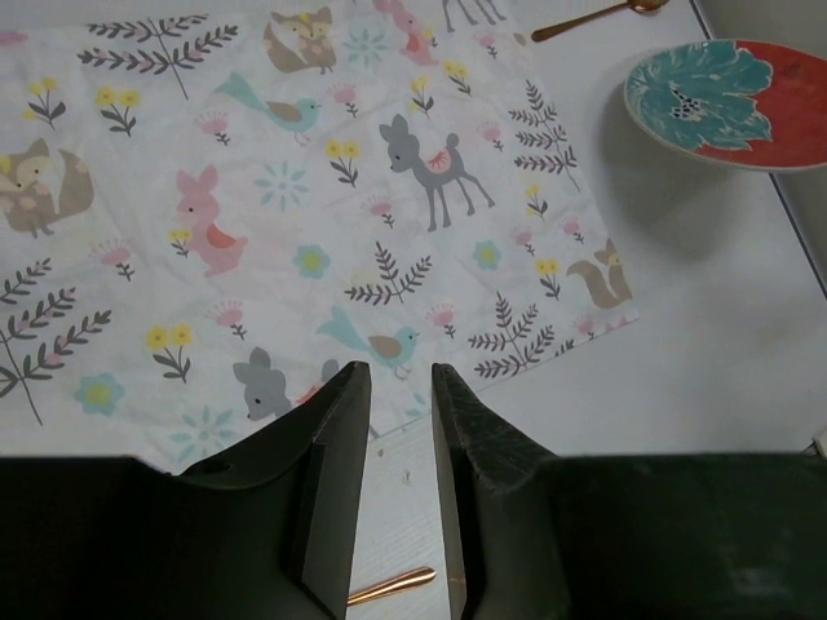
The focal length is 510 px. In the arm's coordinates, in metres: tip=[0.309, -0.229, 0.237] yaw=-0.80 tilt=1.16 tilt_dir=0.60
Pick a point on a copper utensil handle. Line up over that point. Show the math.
Copper utensil handle: pixel (423, 575)
Spot straight below the gripper: (297, 413)
Error right in the picture ≈ 0.096 m
Error up in the picture ≈ -0.115 m
Picture right, in the arm's axes = (cos(yaw), sin(yaw)) = (cos(-0.80), sin(-0.80)) = (0.697, -0.717)
Picture up, in the arm's axes = (-sin(yaw), cos(yaw)) = (0.717, 0.697)
Move = error right × picture right + error up × picture up = 0.096 × (0.697, -0.717) + (-0.115) × (0.717, 0.697) = (-0.016, -0.149) m
Goal = tip + move = (0.309, -0.229) + (-0.016, -0.149) = (0.293, -0.378) m
Distance to move = √((-0.016)² + (-0.149)²) = 0.150 m
Lined up before the move (within 0.02 m)? 0.150 ≥ 0.02, so no
